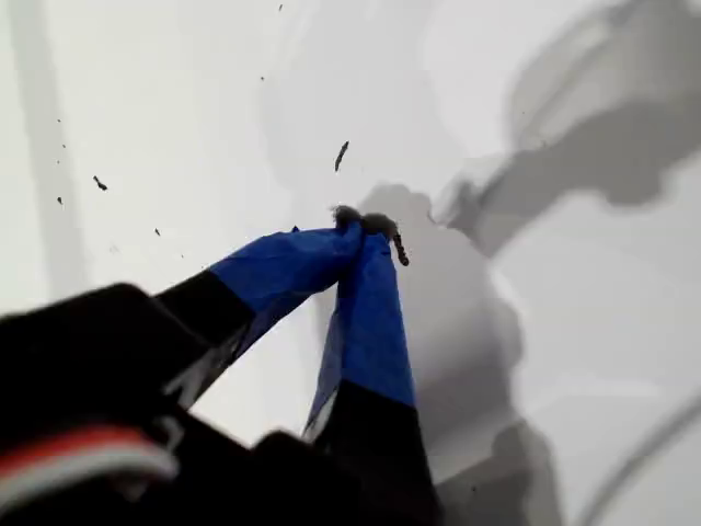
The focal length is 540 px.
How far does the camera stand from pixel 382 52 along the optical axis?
19.2cm

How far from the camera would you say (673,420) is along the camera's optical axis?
0.545 ft

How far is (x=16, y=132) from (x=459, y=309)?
0.242m

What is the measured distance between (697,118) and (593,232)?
0.137ft

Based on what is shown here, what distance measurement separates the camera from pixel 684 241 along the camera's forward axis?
0.159m

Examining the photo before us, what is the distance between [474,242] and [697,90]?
0.076m

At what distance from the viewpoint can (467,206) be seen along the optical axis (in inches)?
7.28

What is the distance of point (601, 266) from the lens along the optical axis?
0.556 ft

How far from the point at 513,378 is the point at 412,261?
0.175ft

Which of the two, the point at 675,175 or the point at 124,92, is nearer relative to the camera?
the point at 675,175

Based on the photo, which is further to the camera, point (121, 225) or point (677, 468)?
point (121, 225)

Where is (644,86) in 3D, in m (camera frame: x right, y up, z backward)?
(0.087, 0.052, -0.159)

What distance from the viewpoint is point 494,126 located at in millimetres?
178

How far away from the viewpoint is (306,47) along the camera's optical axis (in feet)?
0.670

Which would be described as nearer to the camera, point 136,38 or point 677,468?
point 677,468

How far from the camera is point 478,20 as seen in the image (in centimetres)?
17.7

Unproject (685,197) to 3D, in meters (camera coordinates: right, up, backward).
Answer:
(0.099, 0.019, -0.158)

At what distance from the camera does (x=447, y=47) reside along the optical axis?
18.2cm

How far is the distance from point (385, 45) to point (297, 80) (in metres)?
0.037

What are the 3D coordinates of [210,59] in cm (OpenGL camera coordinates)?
(-5.6, 8.4, -22.4)

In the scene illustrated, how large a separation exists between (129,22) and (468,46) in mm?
153
